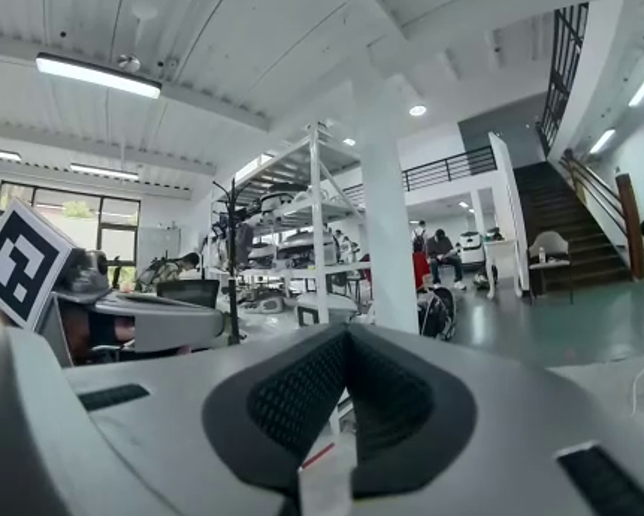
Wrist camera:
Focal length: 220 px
(1) Compare the depth of the surface at (387,36) and the surface at (469,118). Which is farther?
A. the surface at (469,118) B. the surface at (387,36)
Solution: A
(2) The surface at (212,103) — depth?
A. 6 ft B. 3 ft
Solution: A
(3) Q: distance between the surface at (469,118) and the surface at (212,103)?
A. 6 ft B. 22 ft C. 42 ft D. 12 ft
Solution: B
(4) From the camera, how far is the surface at (224,48)?
A. 4 ft B. 7 ft
Solution: A
